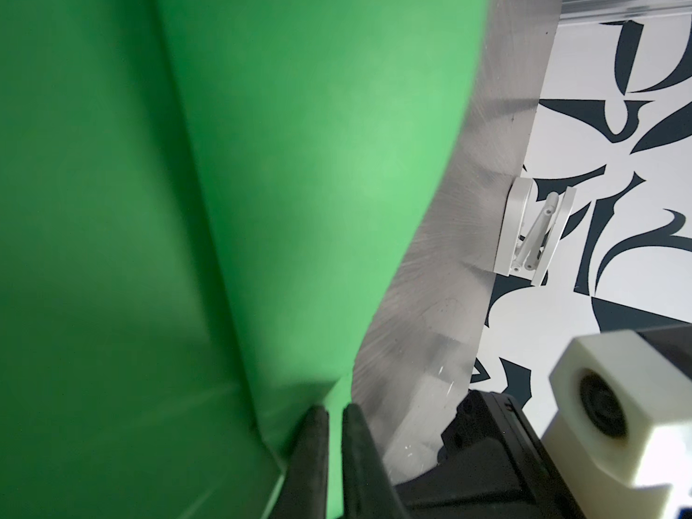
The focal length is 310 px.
From the look of it, the spot at pixel (611, 516) is 11 cm from the camera.
From the look of it, the spot at pixel (558, 59) is 60 cm from the camera.
From the look of it, the spot at pixel (566, 387) is 11 cm from the camera.
From the look of it, the spot at pixel (645, 310) is 57 cm from the camera.
From the look of it, the spot at pixel (538, 278) is 51 cm from the camera.
From the look of it, the spot at pixel (532, 238) is 50 cm from the camera.
